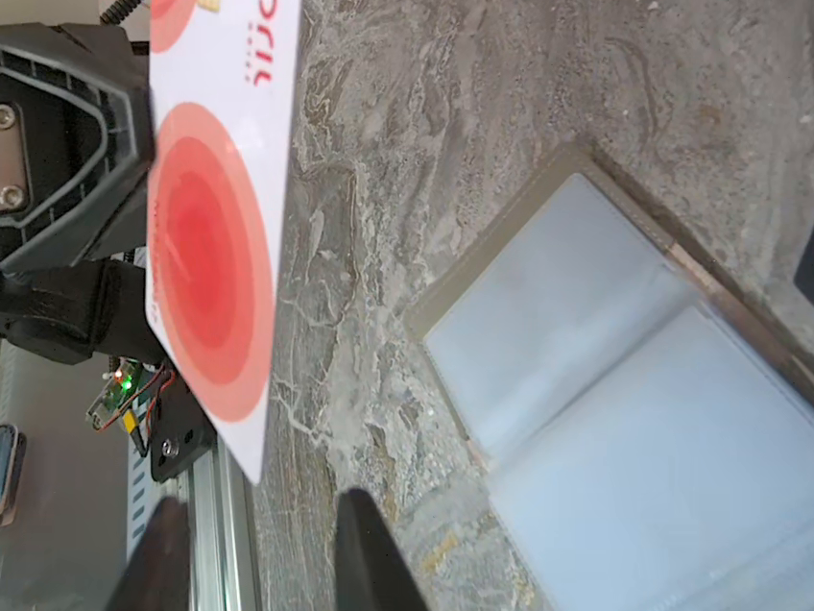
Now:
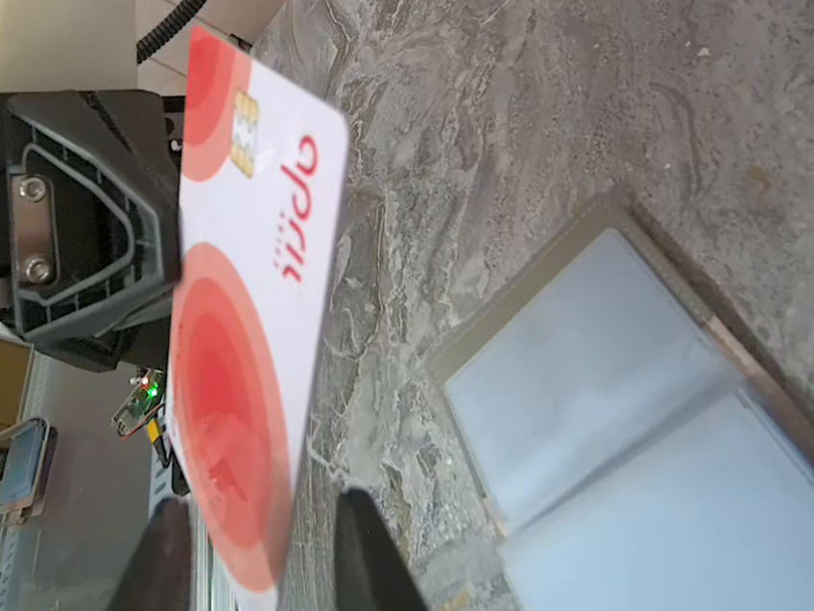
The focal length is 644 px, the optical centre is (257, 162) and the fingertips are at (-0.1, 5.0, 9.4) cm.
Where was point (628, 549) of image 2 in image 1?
[606, 464]
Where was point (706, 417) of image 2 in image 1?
[673, 329]
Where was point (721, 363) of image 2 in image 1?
[684, 284]
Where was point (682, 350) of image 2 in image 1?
[648, 276]
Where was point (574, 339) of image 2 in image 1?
[547, 279]
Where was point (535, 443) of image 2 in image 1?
[514, 380]
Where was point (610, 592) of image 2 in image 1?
[592, 508]
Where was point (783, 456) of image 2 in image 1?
[745, 359]
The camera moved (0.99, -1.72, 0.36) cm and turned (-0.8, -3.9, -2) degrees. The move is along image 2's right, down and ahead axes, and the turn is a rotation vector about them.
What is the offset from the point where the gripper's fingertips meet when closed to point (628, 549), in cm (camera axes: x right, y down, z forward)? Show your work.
Match in image 1: (606, 464)
Lens distortion: small, but non-square pixels can throw off triangulation
Depth by eye: about 19.0 cm
Right of the camera: about 11.0 cm
Down from the camera: about 10.7 cm
From the fingertips = (right, down, depth) - fingertips = (11.0, 10.7, 19.0) - (-0.1, 5.0, 9.4) = (11.1, 5.7, 9.6) cm
Between the fingers? no
